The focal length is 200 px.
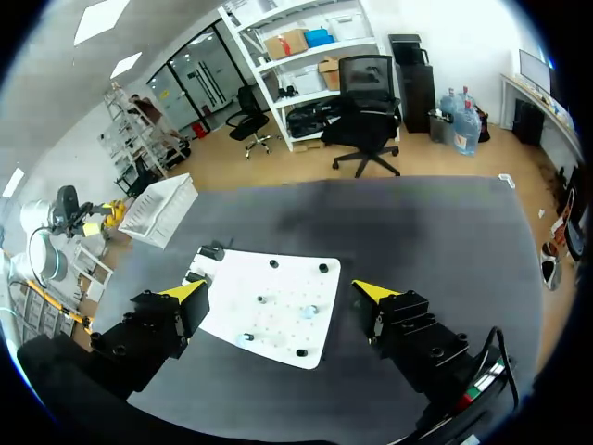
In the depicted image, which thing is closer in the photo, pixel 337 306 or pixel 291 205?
pixel 337 306

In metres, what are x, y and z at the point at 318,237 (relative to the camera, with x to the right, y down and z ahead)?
(0.053, 0.035, 0.317)

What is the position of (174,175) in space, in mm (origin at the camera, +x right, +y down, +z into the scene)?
(-2125, -775, 3282)

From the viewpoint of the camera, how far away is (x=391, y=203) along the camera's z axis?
0.30m

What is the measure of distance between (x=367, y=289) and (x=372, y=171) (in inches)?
59.53

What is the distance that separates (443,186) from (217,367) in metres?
0.49

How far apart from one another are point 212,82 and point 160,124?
5.678 feet

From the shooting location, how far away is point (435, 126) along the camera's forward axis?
1.27 meters

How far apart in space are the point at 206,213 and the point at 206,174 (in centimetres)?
236.4

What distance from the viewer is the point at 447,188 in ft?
0.88

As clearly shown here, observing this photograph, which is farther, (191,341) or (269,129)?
(269,129)

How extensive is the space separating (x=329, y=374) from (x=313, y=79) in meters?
1.83

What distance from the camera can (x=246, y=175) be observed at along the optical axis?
2.10 metres

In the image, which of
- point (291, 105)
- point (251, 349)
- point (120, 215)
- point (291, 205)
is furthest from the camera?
point (120, 215)

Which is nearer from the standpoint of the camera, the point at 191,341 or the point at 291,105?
the point at 191,341

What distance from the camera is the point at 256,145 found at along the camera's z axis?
2574 mm

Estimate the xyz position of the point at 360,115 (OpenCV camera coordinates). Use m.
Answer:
(0.591, -0.792, 1.318)

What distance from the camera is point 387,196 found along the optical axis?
1.031 feet

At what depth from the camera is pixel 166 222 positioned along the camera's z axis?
48.5 centimetres

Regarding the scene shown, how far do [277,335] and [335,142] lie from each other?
123.0cm

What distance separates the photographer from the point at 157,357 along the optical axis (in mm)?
44

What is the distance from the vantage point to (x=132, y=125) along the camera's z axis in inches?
123.52

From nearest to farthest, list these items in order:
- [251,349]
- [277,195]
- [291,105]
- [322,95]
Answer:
[251,349], [277,195], [322,95], [291,105]
